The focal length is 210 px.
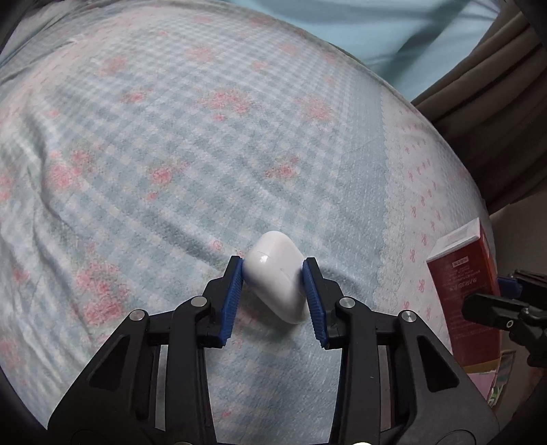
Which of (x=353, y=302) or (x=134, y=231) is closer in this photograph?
(x=353, y=302)

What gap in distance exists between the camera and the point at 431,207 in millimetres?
252

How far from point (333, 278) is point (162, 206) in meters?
0.136

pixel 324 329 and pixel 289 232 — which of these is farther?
pixel 289 232

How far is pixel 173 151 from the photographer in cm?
14.4

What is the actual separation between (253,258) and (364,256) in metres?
0.113

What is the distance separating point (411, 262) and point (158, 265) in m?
0.241

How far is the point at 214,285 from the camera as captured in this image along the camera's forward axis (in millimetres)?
87

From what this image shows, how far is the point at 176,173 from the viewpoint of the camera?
5.49 inches

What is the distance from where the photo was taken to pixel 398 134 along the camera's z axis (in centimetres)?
29.5

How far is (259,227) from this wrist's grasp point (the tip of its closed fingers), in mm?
31

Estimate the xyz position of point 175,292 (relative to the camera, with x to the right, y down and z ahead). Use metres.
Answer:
(-0.060, 0.050, 0.112)

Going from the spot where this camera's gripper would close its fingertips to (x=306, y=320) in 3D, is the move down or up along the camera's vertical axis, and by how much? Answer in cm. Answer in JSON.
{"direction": "down", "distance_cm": 4.4}

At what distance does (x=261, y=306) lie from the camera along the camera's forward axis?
0.421 ft

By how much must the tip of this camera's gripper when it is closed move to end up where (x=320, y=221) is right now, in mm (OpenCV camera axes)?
(38, -25, 39)

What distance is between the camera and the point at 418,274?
0.192 meters

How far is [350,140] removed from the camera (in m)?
0.229

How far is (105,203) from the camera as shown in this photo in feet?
0.365

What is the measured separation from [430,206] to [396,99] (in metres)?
0.256

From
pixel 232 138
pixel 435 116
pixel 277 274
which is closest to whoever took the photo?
pixel 277 274

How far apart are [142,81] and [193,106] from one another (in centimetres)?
7.5

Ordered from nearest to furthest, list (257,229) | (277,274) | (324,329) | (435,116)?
(324,329), (277,274), (257,229), (435,116)

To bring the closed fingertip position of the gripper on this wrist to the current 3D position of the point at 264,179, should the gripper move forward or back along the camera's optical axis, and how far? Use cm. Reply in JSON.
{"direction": "forward", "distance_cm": 3.5}

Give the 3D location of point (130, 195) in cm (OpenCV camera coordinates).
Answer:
(-9.9, -1.0, 12.1)

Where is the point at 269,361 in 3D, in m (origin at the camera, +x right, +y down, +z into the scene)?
(-0.003, 0.101, 0.115)

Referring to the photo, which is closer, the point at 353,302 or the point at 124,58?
the point at 353,302

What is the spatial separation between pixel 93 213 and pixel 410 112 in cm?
54.0
